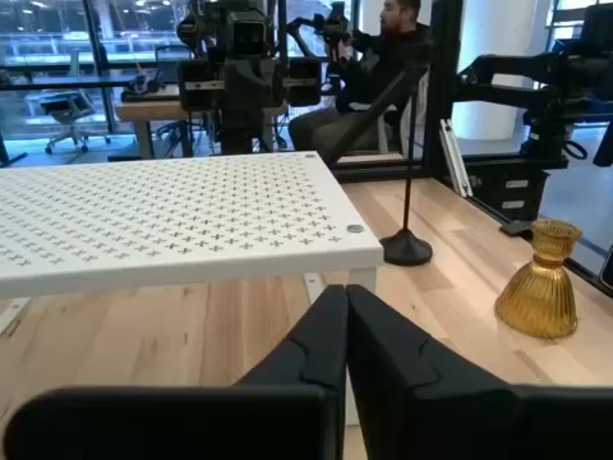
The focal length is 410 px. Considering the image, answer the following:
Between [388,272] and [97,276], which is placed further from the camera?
[388,272]

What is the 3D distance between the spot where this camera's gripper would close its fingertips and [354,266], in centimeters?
12.0

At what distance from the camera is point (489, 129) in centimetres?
385.5

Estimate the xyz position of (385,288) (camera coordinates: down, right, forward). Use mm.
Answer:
(64, 87, 456)

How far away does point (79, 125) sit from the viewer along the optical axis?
4.245m

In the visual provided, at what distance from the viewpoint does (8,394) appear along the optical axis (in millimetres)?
324

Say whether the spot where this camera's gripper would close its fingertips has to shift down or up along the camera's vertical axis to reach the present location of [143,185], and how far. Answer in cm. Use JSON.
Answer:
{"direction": "up", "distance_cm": 5.6}

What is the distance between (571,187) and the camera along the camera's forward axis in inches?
126.33

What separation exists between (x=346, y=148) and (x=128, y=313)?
0.499 metres

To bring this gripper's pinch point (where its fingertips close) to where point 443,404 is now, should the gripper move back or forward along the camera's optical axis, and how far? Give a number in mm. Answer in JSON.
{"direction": "back", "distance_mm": 61}

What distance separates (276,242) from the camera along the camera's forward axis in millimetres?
236

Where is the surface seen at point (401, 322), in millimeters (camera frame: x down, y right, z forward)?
(18, 19, 82)

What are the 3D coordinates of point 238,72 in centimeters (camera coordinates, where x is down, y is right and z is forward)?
(-19.0, -8.2, 50.0)

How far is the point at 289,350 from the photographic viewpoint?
69mm

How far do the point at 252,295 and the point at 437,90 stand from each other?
1.753 feet

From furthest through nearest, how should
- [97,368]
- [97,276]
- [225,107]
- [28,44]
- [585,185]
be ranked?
[28,44] > [585,185] > [225,107] > [97,368] > [97,276]

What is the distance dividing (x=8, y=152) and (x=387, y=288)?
197.87 inches

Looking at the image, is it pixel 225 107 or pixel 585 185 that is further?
pixel 585 185

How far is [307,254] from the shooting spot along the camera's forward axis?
0.224 metres

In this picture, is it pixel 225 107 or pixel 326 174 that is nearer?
pixel 326 174

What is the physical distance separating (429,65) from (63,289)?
0.722 m

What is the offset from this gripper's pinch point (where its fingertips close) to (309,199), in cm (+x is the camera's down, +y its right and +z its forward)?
(-4.2, -0.8, 18.8)

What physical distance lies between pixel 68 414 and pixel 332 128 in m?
2.315

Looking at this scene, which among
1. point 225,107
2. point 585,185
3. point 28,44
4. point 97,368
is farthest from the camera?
point 28,44

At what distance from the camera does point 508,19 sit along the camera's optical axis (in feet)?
11.362

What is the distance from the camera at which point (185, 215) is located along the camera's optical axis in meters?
0.277

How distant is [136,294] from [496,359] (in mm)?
369
